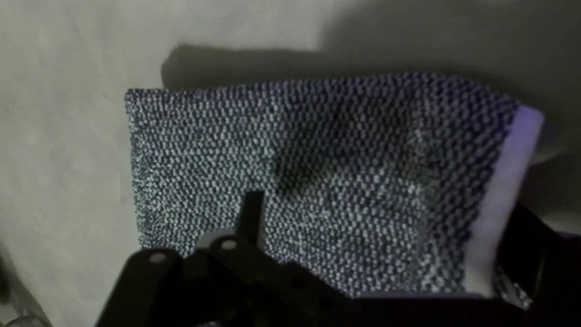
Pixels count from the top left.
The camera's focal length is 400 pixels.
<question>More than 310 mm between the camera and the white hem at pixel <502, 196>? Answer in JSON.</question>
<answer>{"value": false}</answer>
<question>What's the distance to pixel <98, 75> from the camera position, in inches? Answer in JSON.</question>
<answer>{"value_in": 10.6}</answer>
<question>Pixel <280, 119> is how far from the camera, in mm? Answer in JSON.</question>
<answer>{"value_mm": 180}</answer>
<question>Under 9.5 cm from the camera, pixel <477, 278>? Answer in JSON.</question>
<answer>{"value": false}</answer>
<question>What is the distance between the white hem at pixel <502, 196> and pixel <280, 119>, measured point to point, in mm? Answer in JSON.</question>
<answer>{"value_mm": 94}</answer>
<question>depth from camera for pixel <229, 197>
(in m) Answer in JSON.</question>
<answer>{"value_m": 0.204}</answer>
